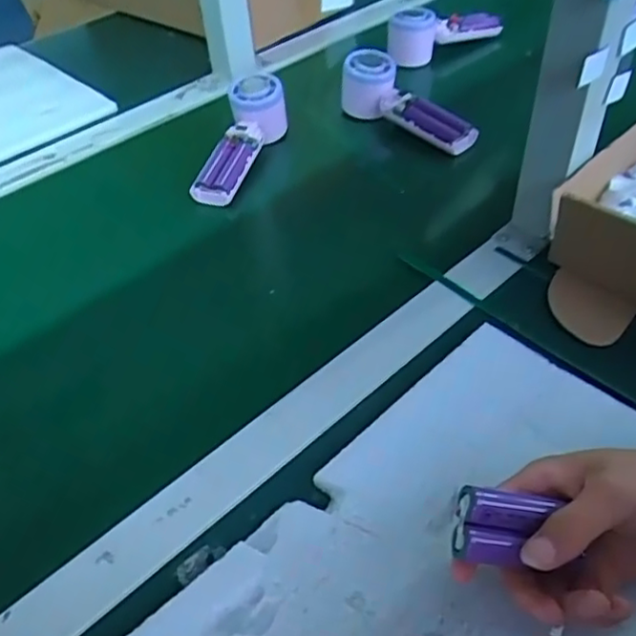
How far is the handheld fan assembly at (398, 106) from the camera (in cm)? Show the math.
Endpoints: (341, 78), (478, 130)
Physical size: about 15.8 cm
Apparent size = sqrt((478 - 341)^2 + (130 - 78)^2) = 147 px
Focal length: about 650 px
Distance = focal length * physical size / apparent size = 650 * 15.8 / 147 = 69.9 cm
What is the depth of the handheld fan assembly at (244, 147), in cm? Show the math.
Endpoints: (272, 74), (219, 206)
Physical size: about 14.7 cm
Apparent size = sqrt((272 - 219)^2 + (206 - 74)^2) = 142 px
Distance = focal length * physical size / apparent size = 650 * 14.7 / 142 = 67.3 cm
